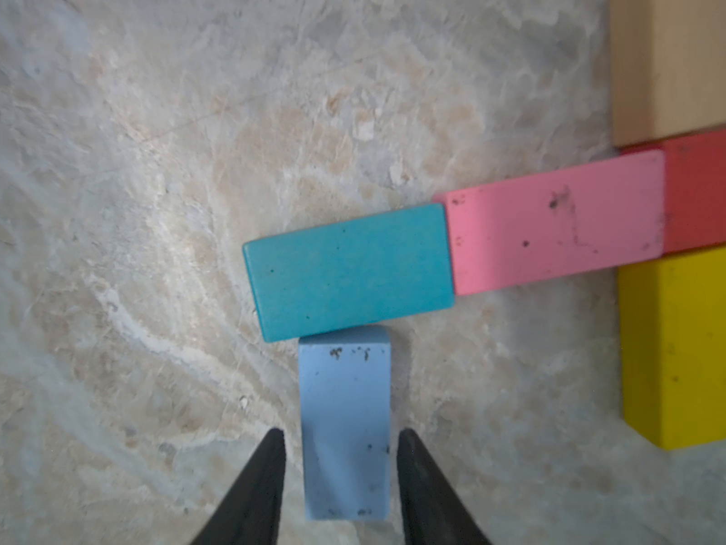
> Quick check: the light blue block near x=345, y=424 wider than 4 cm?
no
